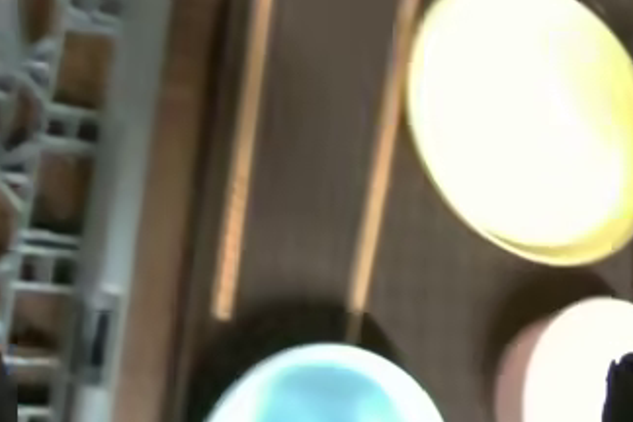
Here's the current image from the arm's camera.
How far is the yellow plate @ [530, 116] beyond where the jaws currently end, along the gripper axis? Roughly 312 millimeters
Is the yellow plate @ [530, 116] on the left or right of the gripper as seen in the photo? Right
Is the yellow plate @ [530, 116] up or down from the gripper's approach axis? Down
